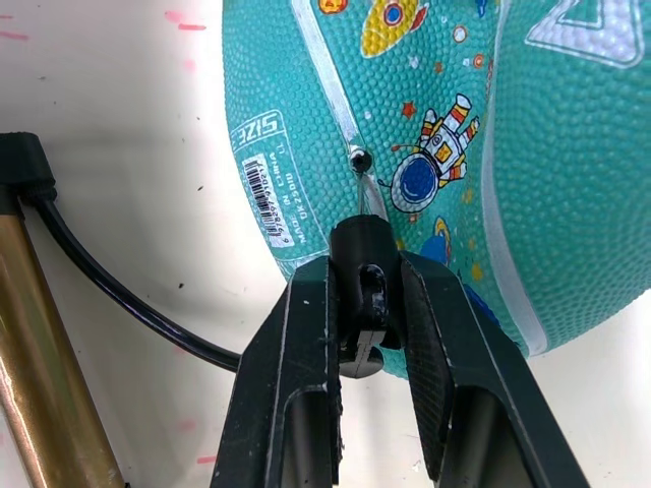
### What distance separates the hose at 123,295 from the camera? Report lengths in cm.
17.0

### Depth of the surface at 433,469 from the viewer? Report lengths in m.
0.070

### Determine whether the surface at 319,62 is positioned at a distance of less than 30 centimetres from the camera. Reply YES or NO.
YES

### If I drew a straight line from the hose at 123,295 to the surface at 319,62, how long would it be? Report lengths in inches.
5.0

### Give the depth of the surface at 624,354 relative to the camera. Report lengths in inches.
9.0

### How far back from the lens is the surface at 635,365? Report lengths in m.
0.229

